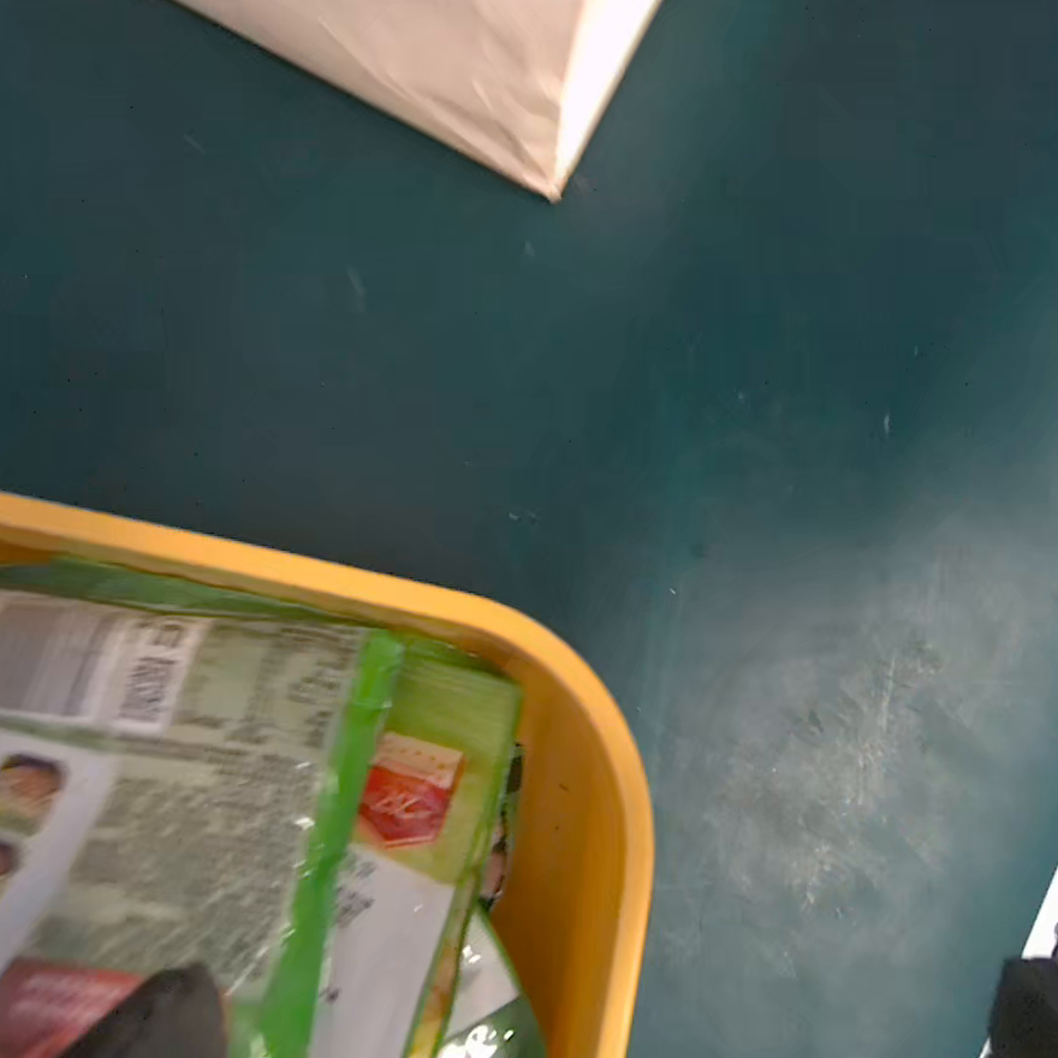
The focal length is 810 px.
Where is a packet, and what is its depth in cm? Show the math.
Position in the image: (438, 774)
Edge pixels: (337, 904), (460, 937)
Apparent span = sqrt((460 - 337)**2 + (937 - 904)**2) = 127 px
True span ~ 2.6 cm
Depth = focal length * true span / apparent span = 810 * 2.6 / 127 = 16.6 cm
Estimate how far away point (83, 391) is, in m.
0.231
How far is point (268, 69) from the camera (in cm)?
24.1
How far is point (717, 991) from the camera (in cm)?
22.6
